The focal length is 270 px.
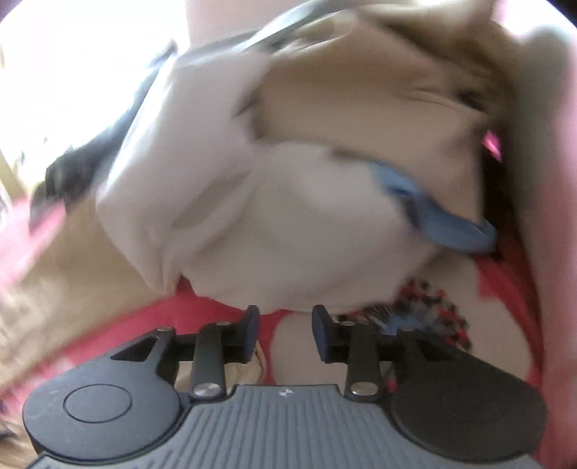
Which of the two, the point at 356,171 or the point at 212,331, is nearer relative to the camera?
the point at 212,331

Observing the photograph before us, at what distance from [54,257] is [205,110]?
1.164 feet

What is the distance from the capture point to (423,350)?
7.6 centimetres

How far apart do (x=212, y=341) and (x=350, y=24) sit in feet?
0.72

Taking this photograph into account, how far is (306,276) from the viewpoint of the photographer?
0.642 ft

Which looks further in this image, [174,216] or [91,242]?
[91,242]

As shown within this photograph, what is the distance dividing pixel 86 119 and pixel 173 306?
242.2 centimetres

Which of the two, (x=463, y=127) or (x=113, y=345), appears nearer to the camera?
(x=463, y=127)

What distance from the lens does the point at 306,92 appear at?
17.6 centimetres

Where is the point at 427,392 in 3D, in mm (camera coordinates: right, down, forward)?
(34, 35, 53)

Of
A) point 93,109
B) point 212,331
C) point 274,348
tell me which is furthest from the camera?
point 93,109

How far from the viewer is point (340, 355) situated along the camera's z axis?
0.09 meters

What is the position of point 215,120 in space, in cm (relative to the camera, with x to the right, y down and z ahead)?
(-4.6, -8.2, 15.6)

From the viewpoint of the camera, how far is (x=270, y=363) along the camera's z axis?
0.653 feet

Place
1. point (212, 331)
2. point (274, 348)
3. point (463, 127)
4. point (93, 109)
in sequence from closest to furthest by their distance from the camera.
point (212, 331) → point (463, 127) → point (274, 348) → point (93, 109)

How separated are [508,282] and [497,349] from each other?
0.08m

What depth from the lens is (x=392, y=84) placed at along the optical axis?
0.545 feet

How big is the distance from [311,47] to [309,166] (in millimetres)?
95

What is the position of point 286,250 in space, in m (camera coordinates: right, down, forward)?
(-0.001, 0.002, 0.188)

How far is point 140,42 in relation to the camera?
1336mm

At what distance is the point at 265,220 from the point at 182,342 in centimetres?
11.1

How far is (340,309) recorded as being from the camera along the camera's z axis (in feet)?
0.71

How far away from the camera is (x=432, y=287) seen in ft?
0.72
